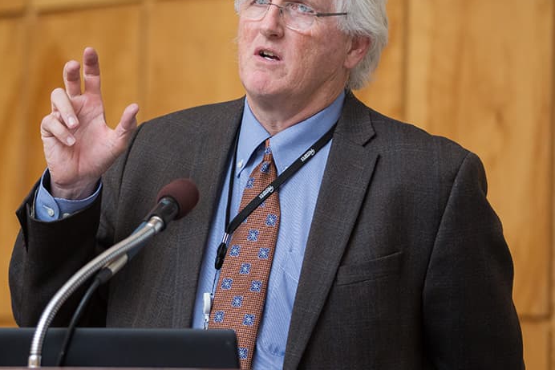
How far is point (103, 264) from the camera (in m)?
5.224
